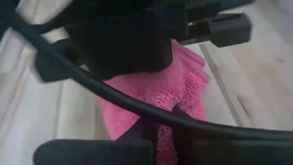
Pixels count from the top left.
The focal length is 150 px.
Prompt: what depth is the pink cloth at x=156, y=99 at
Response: About 8.7 centimetres.

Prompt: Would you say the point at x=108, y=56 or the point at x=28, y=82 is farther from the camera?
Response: The point at x=28, y=82.

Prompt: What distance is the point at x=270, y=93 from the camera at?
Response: About 19.3 centimetres.

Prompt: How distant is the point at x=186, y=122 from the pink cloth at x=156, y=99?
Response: About 2.3 centimetres.

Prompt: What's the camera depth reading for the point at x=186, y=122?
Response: About 7.2 centimetres.

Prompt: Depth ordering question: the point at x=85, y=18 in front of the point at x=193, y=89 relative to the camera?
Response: Yes.

